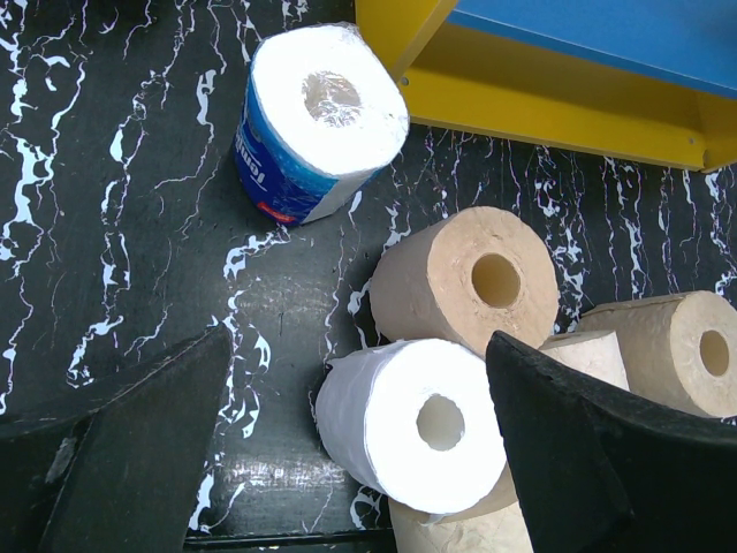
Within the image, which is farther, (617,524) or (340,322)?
(340,322)

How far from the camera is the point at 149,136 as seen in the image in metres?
0.35

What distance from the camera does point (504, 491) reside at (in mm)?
310

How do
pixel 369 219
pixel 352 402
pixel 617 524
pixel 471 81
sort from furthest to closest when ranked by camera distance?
pixel 471 81 > pixel 369 219 > pixel 352 402 > pixel 617 524

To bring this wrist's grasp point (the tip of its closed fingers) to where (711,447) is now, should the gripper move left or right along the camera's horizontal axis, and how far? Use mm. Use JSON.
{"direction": "right", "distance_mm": 43}

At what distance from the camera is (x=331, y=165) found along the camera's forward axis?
0.933ft

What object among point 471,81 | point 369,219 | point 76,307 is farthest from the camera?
point 471,81

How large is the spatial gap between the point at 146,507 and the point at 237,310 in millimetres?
270

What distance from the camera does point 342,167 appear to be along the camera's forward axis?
0.942 feet

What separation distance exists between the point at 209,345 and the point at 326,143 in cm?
19.0

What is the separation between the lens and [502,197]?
0.47 meters

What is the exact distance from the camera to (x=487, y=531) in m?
0.29

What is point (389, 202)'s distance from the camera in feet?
1.39

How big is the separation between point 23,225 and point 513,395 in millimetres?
345

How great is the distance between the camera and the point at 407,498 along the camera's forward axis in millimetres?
273

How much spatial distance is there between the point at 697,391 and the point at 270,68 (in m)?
0.42

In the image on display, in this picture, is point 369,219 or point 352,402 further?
point 369,219

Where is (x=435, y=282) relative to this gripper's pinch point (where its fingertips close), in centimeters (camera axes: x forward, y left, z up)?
(15.2, -5.2, 1.7)

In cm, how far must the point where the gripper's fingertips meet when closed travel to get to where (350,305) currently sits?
24.3

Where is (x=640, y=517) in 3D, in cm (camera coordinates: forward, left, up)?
(6.7, -4.2, -3.6)

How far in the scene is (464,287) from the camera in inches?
12.19

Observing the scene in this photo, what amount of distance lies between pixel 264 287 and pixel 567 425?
0.995ft

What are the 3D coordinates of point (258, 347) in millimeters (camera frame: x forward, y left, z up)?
(358, 80, -54)

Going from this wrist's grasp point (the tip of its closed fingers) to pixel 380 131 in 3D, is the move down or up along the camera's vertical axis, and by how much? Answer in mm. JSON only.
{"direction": "up", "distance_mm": 117}

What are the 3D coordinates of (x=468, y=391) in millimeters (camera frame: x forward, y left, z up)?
(302, -73, -75)

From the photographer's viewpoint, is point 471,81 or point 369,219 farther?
point 471,81

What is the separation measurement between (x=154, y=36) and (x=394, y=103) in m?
0.22
